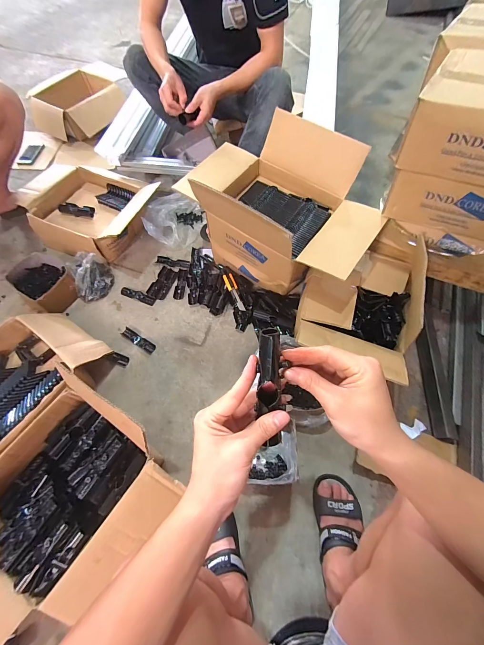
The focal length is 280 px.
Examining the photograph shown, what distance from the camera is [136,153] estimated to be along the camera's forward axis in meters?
1.20

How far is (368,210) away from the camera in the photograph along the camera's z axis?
0.77m

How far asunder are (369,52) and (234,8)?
1332 millimetres

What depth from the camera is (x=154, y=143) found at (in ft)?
3.98

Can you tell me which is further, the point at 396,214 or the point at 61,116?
the point at 61,116

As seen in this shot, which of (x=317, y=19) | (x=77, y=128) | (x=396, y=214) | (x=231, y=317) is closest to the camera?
(x=396, y=214)

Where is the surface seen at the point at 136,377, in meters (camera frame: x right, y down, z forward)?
(-0.316, 0.166, 0.858)

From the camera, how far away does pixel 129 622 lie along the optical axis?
244 mm

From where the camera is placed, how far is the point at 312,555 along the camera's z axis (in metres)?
0.66

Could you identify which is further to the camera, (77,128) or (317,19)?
(317,19)

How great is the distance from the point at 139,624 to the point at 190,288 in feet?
2.78

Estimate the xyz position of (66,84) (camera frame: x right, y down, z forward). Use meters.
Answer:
(-0.920, -1.251, 1.498)

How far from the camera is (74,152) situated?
4.728ft

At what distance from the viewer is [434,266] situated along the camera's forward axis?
851 mm

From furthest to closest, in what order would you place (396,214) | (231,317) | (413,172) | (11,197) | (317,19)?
1. (317,19)
2. (11,197)
3. (231,317)
4. (396,214)
5. (413,172)

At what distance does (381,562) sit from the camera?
37.1cm

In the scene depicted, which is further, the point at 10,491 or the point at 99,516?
the point at 10,491

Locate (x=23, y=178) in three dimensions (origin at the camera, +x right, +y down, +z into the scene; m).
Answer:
(-1.023, -0.671, 1.332)

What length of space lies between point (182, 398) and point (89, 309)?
0.47 meters

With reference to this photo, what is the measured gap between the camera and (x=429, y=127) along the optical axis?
1.839 ft

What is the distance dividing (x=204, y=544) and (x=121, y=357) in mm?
715

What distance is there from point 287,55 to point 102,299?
198.5cm

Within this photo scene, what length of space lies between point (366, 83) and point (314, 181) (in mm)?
1198
